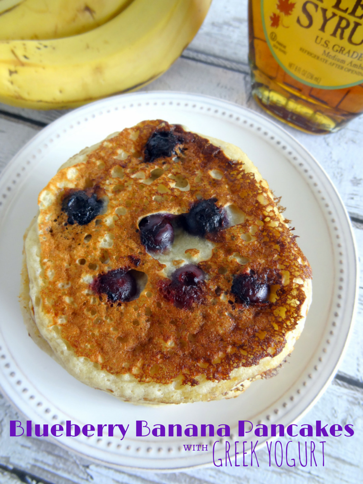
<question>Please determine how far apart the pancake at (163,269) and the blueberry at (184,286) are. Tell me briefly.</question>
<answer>Roughly 0.011 metres in a straight line.</answer>
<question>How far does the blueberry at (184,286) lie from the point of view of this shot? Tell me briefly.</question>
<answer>0.186 metres or so.</answer>
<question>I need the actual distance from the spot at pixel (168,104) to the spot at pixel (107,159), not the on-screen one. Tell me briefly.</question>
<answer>Best guess: 0.063 metres.</answer>
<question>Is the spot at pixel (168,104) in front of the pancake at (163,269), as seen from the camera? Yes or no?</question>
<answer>no</answer>
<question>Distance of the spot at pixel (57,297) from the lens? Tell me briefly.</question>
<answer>Looks like 0.190 metres.</answer>
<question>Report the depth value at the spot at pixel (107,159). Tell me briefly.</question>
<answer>Estimated at 0.212 metres.</answer>
